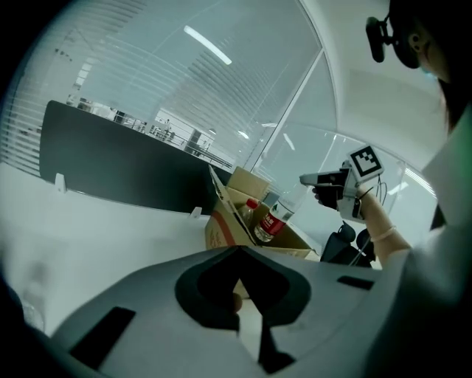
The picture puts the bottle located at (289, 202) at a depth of two hundred fifty-six millimetres.
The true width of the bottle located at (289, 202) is fifty-three millimetres.
